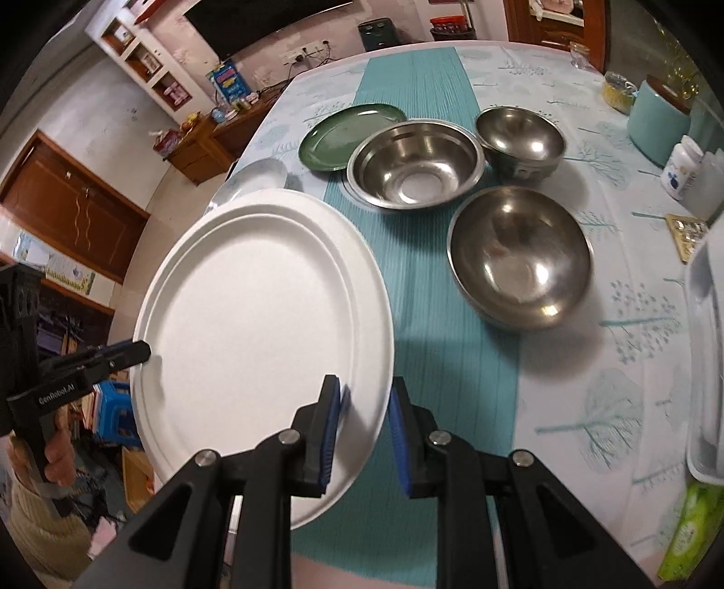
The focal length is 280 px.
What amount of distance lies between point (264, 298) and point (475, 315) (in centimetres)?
17.8

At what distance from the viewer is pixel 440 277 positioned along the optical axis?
25.7cm

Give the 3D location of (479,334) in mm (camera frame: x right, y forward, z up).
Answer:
(102, 228, -19)

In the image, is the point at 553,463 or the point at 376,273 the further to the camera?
the point at 553,463

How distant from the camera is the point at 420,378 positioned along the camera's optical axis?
23.3 centimetres

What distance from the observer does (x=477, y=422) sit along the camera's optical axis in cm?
20.5

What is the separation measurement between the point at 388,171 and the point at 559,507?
348 millimetres

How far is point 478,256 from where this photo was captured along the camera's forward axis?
0.686 ft

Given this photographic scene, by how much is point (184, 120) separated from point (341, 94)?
93.74 inches

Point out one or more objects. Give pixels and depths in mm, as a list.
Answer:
- small steel bowl (519,135): 238 mm
- wide steel bowl (416,162): 305 mm

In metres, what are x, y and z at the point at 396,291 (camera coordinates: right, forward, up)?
(0.032, 0.268, 0.021)

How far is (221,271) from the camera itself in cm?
17.7

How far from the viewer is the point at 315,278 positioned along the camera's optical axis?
15.0cm

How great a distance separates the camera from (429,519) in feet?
0.613

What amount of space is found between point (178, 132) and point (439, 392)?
265.1cm

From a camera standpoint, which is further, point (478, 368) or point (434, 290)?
point (434, 290)

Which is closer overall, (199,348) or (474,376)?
(199,348)

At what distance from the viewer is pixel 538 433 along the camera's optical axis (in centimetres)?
18.2
